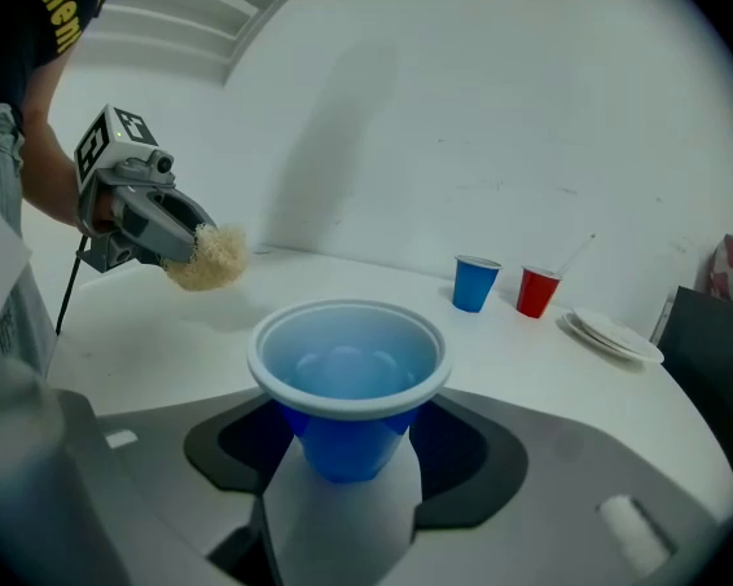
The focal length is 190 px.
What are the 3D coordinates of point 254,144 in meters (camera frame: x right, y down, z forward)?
(-0.425, -0.578, 0.576)

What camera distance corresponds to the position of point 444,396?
0.230ft

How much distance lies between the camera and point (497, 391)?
0.140m

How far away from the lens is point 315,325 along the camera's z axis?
0.089m

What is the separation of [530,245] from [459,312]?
255 millimetres

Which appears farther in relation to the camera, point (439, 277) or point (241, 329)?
point (439, 277)

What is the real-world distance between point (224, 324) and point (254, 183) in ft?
2.241

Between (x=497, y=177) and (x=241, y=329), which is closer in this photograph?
(x=241, y=329)

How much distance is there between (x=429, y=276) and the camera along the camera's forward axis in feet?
1.480

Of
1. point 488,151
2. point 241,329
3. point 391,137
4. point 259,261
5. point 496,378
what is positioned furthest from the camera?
point 259,261

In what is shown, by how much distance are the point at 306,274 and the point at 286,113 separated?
23.02 inches

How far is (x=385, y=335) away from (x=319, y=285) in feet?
0.892

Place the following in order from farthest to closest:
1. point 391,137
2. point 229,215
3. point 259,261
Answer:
point 229,215 → point 259,261 → point 391,137

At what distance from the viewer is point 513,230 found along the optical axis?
1.167 feet

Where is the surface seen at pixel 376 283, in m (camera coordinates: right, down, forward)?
(0.018, -0.017, 0.371)

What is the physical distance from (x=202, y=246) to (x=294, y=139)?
23.84 inches

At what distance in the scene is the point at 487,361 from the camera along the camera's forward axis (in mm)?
177

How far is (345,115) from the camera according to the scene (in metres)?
0.420

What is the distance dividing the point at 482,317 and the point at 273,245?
69.0cm

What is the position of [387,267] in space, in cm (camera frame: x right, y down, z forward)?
(5.6, -6.8, 50.8)

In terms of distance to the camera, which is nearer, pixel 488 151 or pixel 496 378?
pixel 496 378

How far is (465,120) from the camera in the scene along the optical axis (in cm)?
31.9

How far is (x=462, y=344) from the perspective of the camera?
8.02 inches
